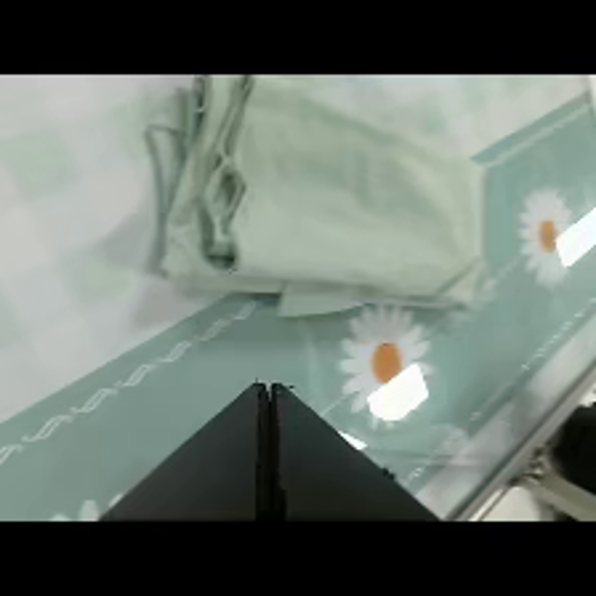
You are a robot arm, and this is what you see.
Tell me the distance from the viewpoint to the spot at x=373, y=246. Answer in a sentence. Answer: The depth at the spot at x=373, y=246 is 57.9 cm.
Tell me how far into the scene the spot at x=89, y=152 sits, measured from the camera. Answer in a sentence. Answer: In this image, the depth of the spot at x=89, y=152 is roughly 42.5 cm.
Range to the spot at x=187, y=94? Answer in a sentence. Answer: The spot at x=187, y=94 lies at roughly 47.0 cm from the camera.
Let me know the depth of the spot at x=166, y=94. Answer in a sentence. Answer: The spot at x=166, y=94 lies at roughly 46.0 cm from the camera.
